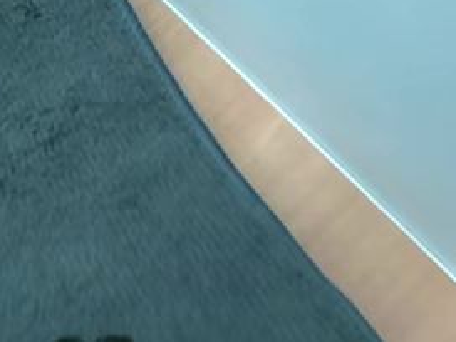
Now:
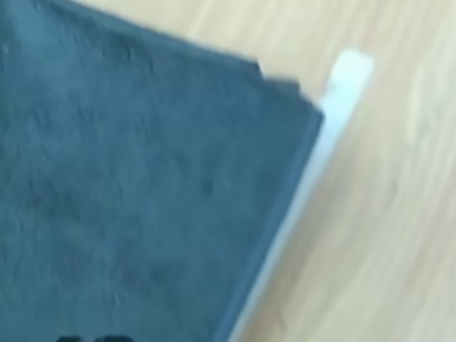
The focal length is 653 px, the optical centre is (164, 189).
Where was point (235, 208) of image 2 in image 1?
out of view
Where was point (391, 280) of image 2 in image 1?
out of view
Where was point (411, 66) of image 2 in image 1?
out of view
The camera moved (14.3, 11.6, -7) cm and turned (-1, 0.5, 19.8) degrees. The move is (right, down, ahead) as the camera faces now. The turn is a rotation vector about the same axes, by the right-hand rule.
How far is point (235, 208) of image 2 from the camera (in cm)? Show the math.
Same point in image 1: out of view, so can't triangulate
Depth by eye: about 21.5 cm
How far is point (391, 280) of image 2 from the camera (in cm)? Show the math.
Same point in image 1: out of view, so can't triangulate
Depth by eye: about 20.6 cm
